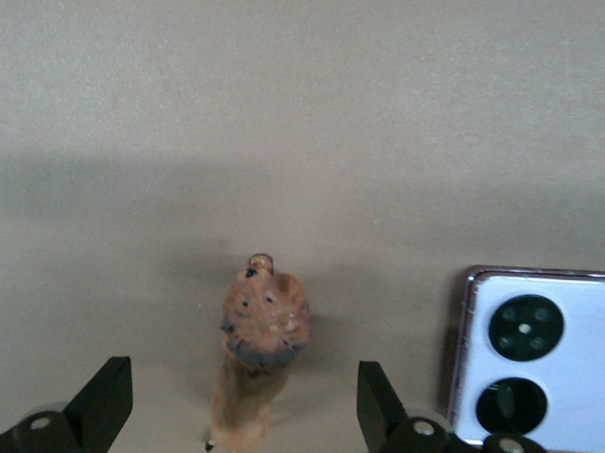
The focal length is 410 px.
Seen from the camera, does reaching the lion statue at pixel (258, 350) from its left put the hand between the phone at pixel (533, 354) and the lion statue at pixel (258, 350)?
no
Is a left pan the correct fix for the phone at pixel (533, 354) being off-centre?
no
